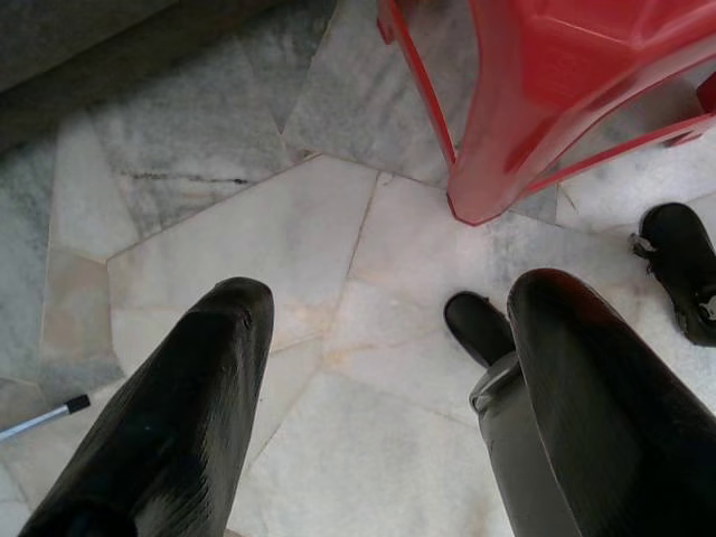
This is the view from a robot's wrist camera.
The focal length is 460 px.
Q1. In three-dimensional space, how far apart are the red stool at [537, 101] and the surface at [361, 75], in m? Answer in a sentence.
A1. A string stretched from the red stool at [537, 101] to the surface at [361, 75] would measure 0.461 m.

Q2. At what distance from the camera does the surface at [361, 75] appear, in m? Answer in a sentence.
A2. The estimated depth of the surface at [361, 75] from the camera is 0.635 m.

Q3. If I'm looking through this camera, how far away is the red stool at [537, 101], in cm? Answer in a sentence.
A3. In camera coordinates, the red stool at [537, 101] has a depth of 22.4 cm.

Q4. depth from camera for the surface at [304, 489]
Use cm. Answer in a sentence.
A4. The estimated depth of the surface at [304, 489] from the camera is 69.0 cm.

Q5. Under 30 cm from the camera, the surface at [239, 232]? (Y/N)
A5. N

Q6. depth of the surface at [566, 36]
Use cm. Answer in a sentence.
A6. Measured from the camera, the surface at [566, 36] is 19.3 cm away.

